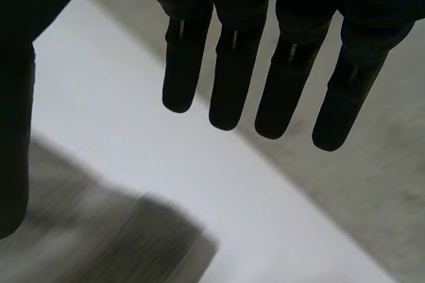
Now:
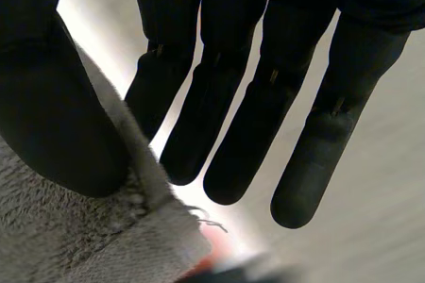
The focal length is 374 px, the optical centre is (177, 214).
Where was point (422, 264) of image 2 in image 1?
out of view
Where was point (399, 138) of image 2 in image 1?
out of view
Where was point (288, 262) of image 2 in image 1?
out of view
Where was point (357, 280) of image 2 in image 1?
out of view
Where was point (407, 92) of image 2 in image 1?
out of view
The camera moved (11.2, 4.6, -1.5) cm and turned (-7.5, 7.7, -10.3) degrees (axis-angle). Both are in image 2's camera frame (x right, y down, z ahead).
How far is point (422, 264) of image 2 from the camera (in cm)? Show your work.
Match in image 1: out of view, so can't triangulate
Estimated depth ≈ 55.5 cm
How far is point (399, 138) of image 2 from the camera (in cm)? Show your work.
Match in image 1: out of view, so can't triangulate
Estimated depth ≈ 51.8 cm
